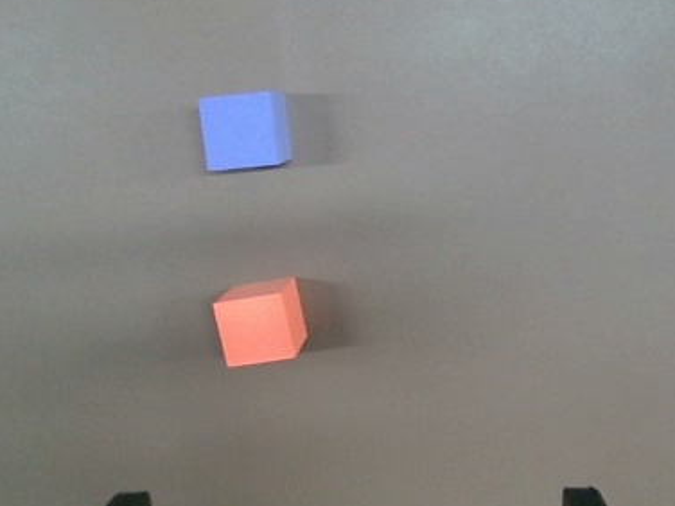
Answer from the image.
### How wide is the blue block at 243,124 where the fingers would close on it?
6.9cm

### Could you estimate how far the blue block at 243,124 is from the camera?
56.6cm

